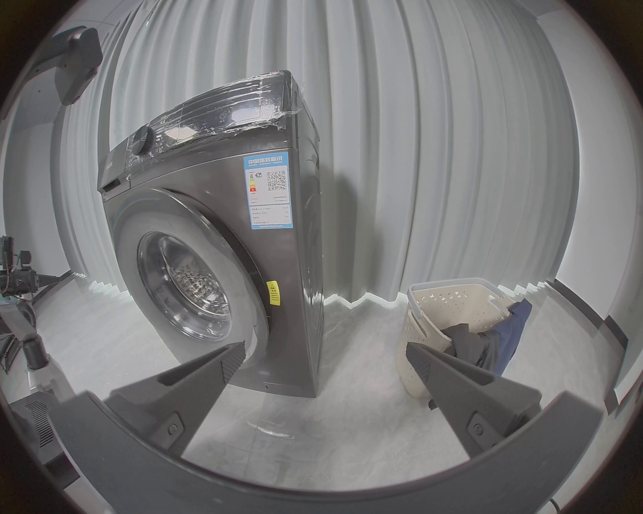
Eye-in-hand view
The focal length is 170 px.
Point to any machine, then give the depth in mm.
(288, 268), 285 mm
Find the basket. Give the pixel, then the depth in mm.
(442, 301), 569 mm
